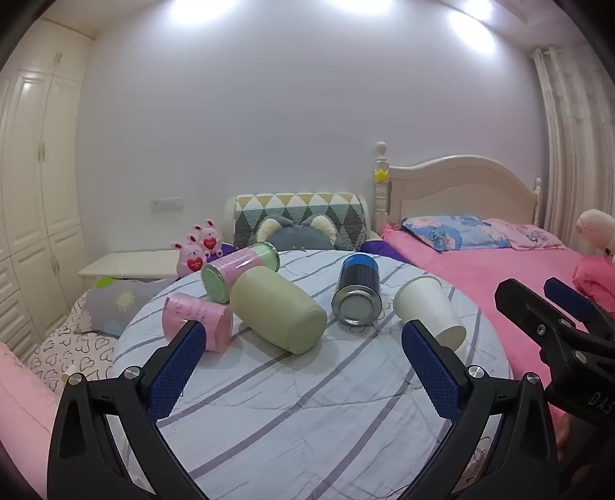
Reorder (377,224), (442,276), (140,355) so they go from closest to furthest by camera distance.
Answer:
(140,355) < (442,276) < (377,224)

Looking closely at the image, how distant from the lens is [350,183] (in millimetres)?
1307

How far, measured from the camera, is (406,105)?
1.138 metres

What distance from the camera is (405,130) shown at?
119.5 cm

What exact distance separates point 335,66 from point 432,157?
823 mm

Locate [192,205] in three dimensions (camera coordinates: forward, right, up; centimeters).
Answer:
(132.2, -67.1, 28.7)

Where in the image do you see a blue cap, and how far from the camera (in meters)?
[358,292], 0.283 meters

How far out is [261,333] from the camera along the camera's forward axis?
0.258m

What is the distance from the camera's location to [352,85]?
1099mm

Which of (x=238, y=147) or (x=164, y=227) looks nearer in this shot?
(x=238, y=147)

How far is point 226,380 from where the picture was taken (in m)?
0.206

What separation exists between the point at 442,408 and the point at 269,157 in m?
1.342

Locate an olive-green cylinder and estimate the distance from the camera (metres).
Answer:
(279, 308), 0.247 metres

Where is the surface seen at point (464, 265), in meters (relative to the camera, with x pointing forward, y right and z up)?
(0.827, 0.681, -0.051)

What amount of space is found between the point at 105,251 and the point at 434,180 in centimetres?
243.4

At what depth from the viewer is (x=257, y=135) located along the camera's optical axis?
1.199 meters

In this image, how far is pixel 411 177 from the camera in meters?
1.271

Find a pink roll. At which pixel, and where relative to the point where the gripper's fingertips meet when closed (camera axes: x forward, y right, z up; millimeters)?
[184,310], offset (102, -129, -28)

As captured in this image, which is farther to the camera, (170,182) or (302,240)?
(170,182)

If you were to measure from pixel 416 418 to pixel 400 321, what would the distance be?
0.159m
